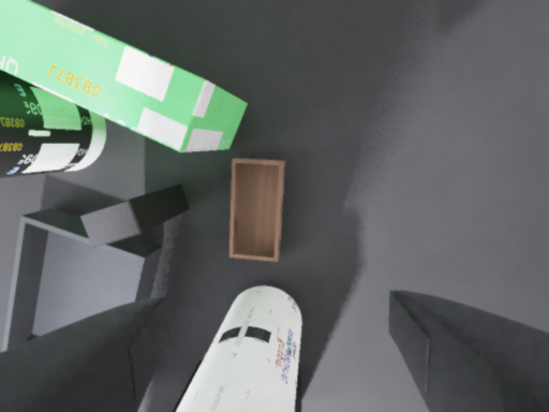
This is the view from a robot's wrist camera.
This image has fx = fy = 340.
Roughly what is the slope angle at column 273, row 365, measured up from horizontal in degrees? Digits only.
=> 90
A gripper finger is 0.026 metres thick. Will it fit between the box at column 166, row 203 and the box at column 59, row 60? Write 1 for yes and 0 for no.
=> 1
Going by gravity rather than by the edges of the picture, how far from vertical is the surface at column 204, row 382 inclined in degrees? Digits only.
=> 1
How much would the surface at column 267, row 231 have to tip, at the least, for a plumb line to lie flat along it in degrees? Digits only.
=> 90
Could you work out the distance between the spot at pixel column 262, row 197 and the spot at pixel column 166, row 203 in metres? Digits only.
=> 0.063
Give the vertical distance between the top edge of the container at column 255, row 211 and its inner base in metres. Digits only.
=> 0.011
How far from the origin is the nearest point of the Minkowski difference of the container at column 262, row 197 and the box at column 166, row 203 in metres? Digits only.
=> 0.033
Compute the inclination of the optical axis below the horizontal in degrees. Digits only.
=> 77
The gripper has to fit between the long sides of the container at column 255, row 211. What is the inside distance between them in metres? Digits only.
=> 0.028
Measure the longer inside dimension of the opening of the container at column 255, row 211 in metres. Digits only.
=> 0.062
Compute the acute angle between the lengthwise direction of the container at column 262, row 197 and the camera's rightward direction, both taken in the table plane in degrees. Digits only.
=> 87
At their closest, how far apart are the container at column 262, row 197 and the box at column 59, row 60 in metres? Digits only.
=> 0.008
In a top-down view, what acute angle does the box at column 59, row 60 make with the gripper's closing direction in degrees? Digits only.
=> 26
